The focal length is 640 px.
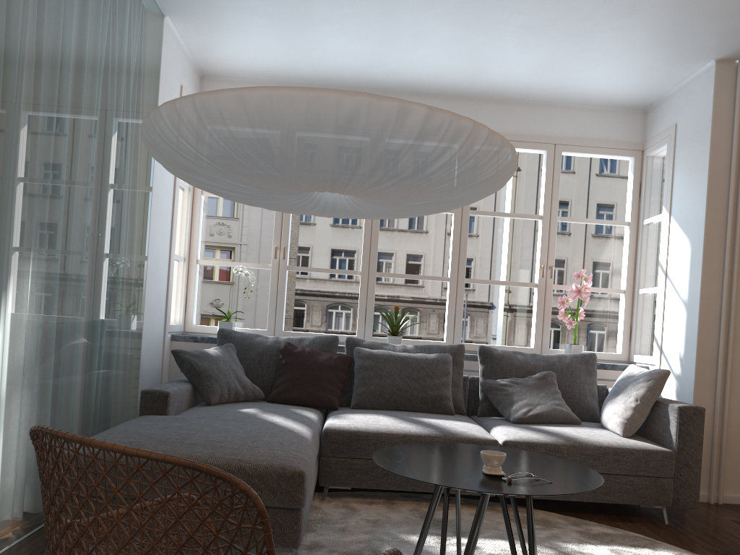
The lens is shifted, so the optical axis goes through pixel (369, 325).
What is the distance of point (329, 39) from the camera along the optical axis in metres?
4.11

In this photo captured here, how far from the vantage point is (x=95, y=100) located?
3029 mm

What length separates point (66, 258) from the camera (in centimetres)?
284

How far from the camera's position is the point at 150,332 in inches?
161

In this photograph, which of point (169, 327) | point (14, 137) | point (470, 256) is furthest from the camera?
point (470, 256)

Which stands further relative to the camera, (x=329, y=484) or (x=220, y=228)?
(x=220, y=228)

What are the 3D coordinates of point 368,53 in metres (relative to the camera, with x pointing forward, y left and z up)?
(4.28, 0.01, 1.82)

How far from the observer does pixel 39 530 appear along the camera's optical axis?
8.91 ft

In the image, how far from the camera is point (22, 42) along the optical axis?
92.9 inches

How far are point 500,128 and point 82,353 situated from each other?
3470mm

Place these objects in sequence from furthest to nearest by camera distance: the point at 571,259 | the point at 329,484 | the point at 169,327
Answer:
the point at 571,259 > the point at 169,327 > the point at 329,484

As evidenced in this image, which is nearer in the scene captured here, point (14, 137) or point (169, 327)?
point (14, 137)

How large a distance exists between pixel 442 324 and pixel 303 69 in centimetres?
5414

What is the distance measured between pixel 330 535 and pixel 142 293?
6.36ft

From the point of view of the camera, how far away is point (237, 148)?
2.06m

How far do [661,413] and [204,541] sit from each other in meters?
3.17

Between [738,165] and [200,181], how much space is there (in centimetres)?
340

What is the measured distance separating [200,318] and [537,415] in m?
60.8

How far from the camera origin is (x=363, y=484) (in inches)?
134

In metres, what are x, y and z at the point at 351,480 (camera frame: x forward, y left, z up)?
(3.39, 0.10, -0.82)

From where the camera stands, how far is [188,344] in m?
4.57

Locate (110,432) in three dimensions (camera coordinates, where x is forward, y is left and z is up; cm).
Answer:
(275, 112, -46)
